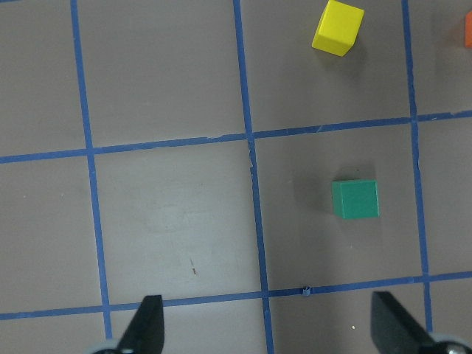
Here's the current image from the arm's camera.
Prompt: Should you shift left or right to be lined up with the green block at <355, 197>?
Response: right

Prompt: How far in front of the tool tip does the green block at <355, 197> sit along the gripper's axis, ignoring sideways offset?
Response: about 0.296 m

